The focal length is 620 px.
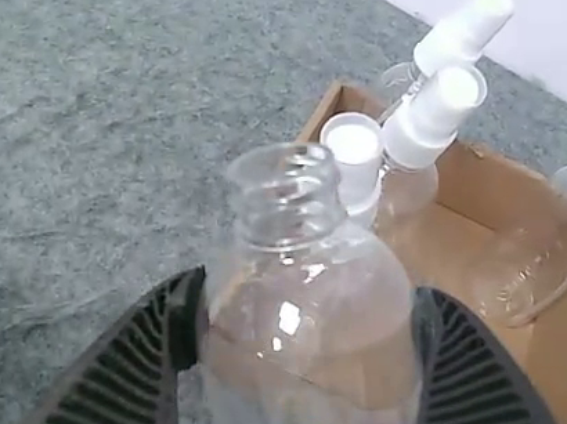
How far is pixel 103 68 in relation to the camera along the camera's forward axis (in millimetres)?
349

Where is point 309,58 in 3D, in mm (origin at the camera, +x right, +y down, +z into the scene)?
(16, -96, 385)

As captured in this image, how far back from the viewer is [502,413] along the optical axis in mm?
90

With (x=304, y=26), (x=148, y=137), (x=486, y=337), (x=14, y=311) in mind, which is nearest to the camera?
(x=486, y=337)

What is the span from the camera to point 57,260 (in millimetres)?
283

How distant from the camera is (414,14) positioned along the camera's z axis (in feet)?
1.468

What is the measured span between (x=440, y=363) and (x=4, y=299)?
0.219 meters

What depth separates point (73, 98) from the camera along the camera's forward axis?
333mm

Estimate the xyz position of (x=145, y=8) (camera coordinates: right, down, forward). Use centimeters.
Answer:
(-8.5, -12.5, 38.4)

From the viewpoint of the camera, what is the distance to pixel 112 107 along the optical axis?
0.335 meters

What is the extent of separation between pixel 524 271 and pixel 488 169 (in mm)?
59

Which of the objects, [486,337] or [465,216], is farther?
[465,216]

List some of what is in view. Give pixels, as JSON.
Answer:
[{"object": "clear bottle", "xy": [296, 260]}]

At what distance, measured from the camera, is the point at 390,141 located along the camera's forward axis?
0.767ft

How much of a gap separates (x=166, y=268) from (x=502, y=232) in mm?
179

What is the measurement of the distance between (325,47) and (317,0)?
47 mm

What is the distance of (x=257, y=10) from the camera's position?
0.404m

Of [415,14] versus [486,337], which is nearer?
[486,337]
